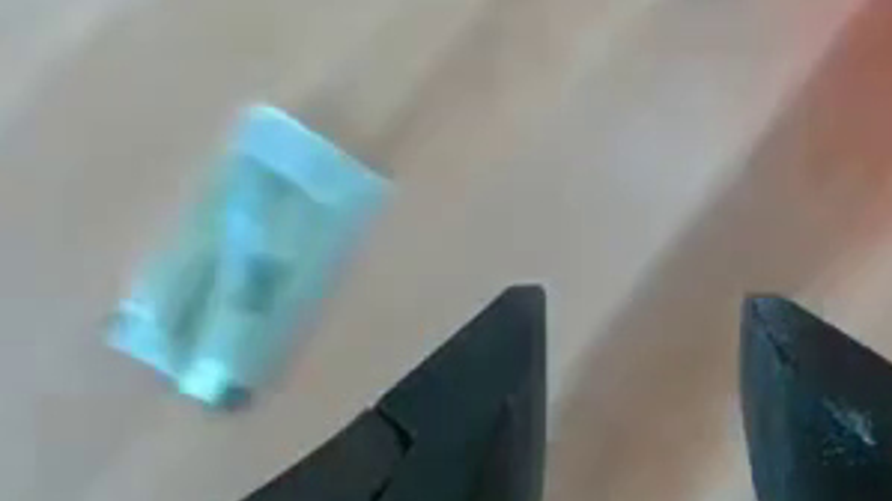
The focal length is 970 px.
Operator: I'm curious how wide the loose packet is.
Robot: My estimate is 1.4 inches.
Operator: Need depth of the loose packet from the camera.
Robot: Close to 8.5 inches.
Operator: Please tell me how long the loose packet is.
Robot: close to 2.5 inches
